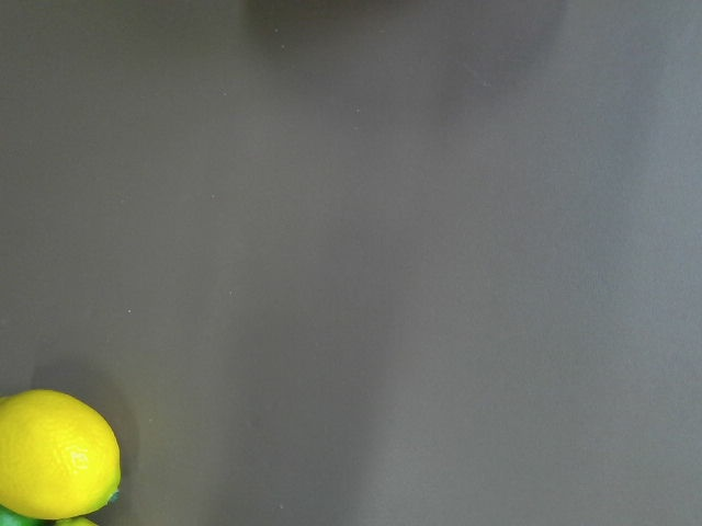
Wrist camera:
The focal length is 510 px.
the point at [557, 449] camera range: 0.301 m
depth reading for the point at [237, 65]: 0.338 m
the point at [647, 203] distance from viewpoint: 0.298 m
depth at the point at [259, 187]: 0.333 m
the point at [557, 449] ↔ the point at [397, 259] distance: 0.148 m
